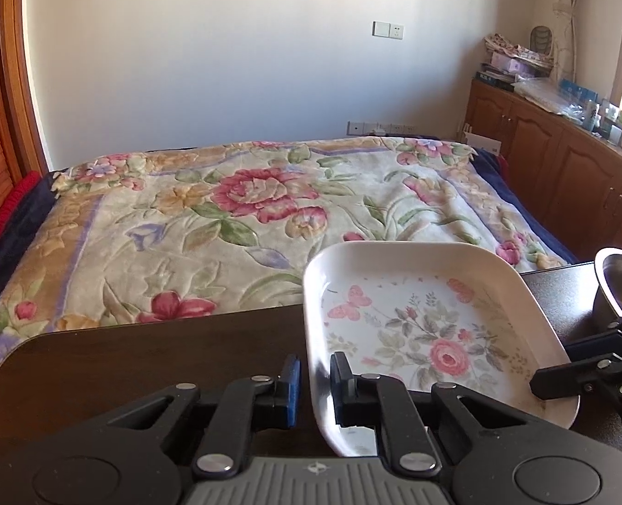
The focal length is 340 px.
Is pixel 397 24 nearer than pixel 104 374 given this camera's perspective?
No

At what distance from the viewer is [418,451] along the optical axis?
0.057 metres

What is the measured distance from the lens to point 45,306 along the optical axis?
18.55 inches

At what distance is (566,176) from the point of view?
3.923ft

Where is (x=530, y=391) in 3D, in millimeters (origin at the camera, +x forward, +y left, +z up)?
(145, -118, -72)

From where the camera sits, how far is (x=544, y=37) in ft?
4.604

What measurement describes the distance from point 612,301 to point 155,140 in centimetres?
192.0

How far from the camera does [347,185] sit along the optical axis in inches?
35.76

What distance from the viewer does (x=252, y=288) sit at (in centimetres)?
59.5

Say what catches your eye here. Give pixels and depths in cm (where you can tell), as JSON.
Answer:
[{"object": "white square plate", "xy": [431, 332], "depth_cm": 17.9}, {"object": "floral blanket", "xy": [247, 203], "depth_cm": 80.1}, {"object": "dark table", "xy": [154, 355], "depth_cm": 16.8}, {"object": "steel bowl", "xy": [615, 286]}]

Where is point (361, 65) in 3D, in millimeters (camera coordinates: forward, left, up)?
(1630, -259, 1005)

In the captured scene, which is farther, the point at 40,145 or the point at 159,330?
the point at 40,145

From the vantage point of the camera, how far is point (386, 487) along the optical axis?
0.164ft

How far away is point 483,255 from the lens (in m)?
0.212

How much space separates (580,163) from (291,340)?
1.551 metres

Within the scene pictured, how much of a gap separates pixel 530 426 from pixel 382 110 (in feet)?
6.489

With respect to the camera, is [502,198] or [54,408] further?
[502,198]

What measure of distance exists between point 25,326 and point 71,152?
1.564 meters
